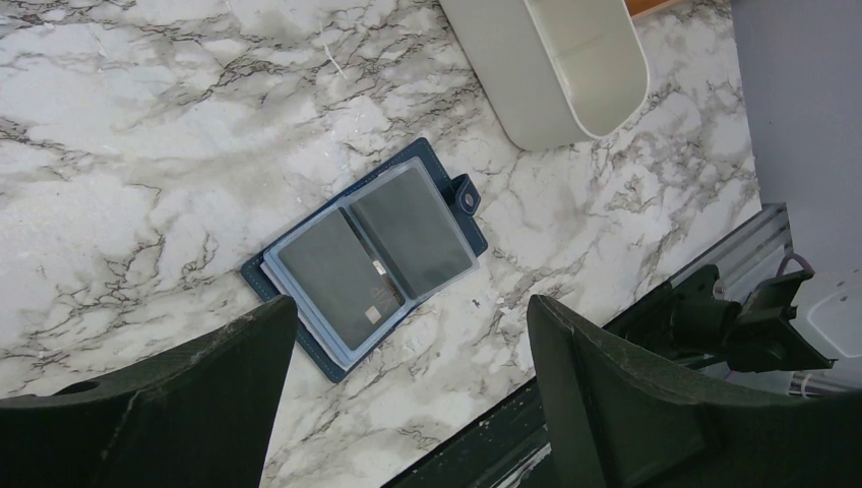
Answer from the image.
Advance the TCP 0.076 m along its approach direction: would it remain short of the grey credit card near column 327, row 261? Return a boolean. True
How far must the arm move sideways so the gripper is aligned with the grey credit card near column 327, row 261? Left 0.063 m.
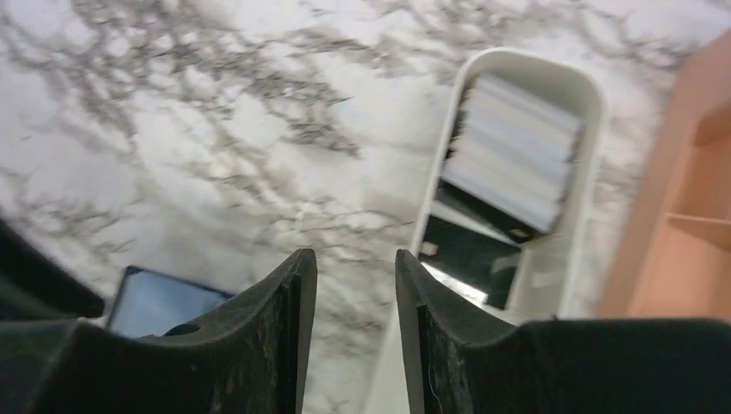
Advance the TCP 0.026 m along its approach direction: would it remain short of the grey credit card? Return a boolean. True
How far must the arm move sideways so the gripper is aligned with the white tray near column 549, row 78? Right 0.134 m.
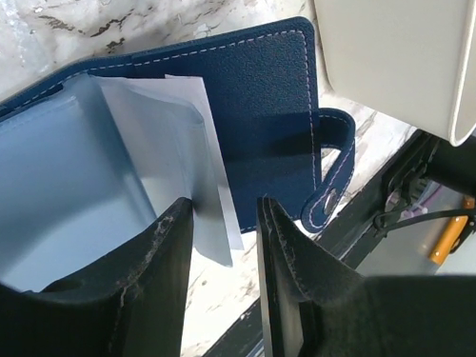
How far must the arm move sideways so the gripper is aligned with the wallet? Right 0.009 m.
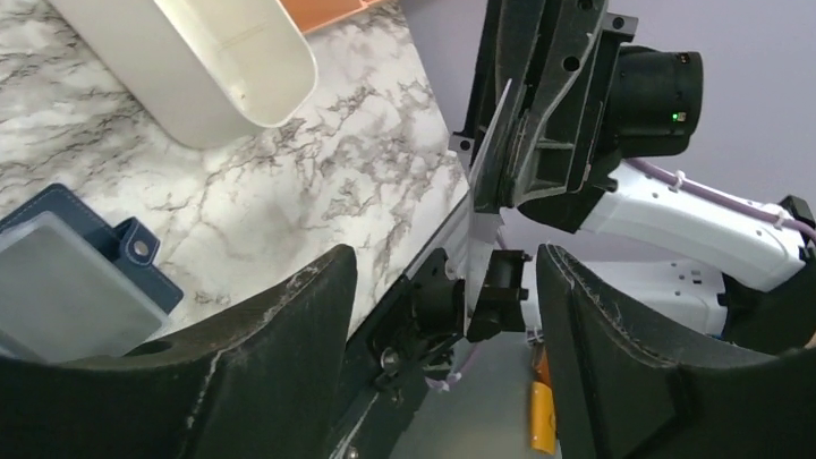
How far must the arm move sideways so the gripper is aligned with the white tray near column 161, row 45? Left 0.185 m.
